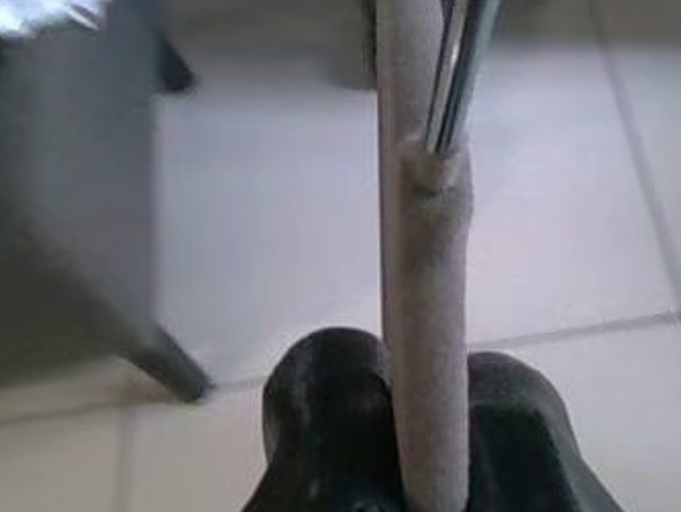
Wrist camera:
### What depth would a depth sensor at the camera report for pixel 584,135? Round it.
around 91 centimetres

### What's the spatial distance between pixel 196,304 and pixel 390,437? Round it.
around 87 centimetres

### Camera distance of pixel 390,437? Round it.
around 7 centimetres

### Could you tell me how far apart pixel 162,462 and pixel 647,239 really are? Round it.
around 54 centimetres

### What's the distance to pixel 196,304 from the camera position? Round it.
around 92 centimetres

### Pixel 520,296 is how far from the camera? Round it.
around 83 centimetres

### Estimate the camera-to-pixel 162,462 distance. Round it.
around 84 centimetres

